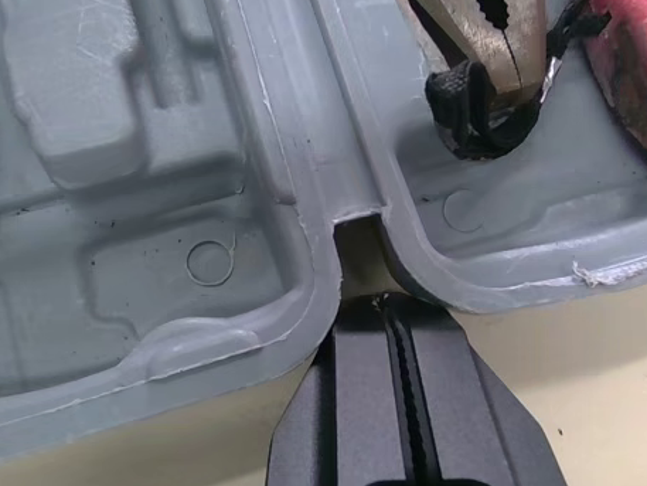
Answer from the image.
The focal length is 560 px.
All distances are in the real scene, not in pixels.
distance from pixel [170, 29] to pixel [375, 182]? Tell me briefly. Roughly 1.8 inches.
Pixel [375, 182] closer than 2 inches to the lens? Nope.
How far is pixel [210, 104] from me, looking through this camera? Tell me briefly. Close to 3.7 inches.
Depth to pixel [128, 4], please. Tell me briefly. Roughly 3.6 inches from the viewpoint.
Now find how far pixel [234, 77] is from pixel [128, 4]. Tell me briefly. Best guess: 0.9 inches.
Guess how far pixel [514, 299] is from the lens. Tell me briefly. 3.2 inches, roughly.
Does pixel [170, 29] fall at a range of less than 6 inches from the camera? Yep.
